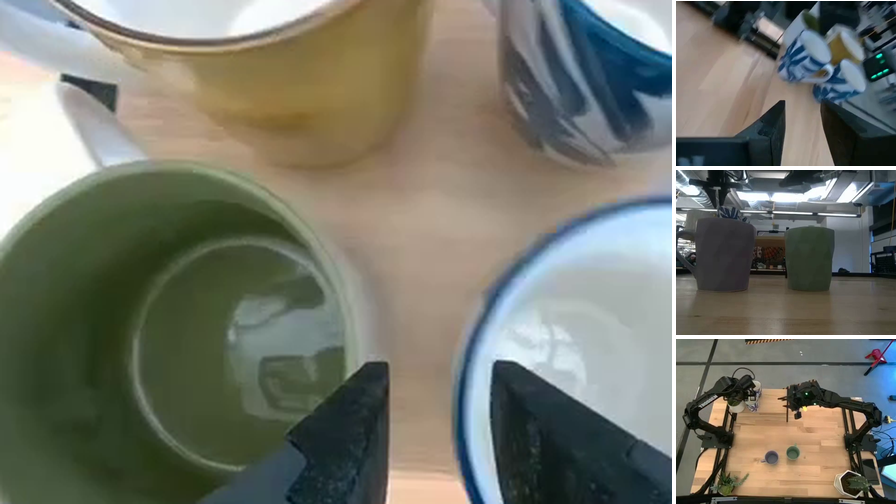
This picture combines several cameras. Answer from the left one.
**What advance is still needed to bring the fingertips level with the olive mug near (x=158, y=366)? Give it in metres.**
0.099 metres.

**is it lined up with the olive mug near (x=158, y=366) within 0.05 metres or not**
No.

